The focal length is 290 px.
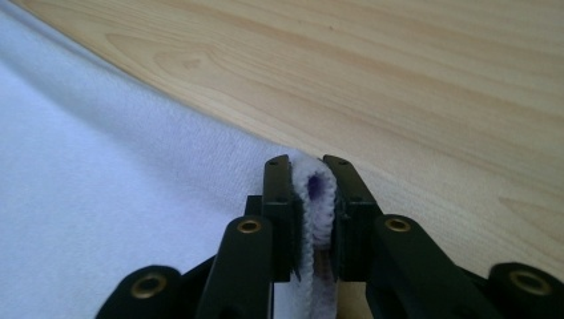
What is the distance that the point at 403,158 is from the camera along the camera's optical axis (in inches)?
4.95

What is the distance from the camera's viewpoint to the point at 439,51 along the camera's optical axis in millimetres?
146

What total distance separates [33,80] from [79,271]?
12.3 centimetres

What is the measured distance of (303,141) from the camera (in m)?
0.13

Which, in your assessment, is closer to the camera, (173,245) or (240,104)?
(173,245)

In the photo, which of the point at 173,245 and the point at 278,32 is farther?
the point at 278,32

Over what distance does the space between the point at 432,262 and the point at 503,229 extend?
0.08m

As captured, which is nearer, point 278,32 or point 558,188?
point 558,188

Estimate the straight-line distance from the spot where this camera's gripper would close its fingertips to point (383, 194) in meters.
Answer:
0.04

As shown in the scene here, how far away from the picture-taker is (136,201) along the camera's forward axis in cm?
12.0

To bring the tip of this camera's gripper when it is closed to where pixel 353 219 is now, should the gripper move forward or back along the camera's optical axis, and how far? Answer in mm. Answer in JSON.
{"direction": "back", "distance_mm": 39}

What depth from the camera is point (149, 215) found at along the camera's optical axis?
0.376 ft

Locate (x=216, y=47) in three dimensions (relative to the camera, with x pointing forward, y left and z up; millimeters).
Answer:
(163, 37, 63)

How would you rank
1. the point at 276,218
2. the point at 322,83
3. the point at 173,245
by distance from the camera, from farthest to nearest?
the point at 322,83 → the point at 173,245 → the point at 276,218

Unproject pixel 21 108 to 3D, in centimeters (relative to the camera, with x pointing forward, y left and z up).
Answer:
(15.9, 14.4, 2.8)

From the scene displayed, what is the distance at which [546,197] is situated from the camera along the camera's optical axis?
11.3 centimetres

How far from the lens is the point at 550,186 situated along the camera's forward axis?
0.12m

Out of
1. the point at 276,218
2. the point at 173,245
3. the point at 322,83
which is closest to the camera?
the point at 276,218

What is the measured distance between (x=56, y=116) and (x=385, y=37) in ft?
0.59

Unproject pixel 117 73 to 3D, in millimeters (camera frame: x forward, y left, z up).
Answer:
(158, 90, 47)

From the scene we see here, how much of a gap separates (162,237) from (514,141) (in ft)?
0.49

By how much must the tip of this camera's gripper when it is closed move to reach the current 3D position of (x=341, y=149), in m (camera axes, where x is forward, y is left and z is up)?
(0.018, -0.018, 0.011)

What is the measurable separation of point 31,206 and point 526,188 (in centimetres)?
20.9

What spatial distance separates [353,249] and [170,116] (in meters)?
0.10

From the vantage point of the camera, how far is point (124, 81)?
0.15 metres

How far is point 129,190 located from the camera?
123mm

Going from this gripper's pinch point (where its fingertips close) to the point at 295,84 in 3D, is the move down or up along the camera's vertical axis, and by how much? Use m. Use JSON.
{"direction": "up", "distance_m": 0.045}
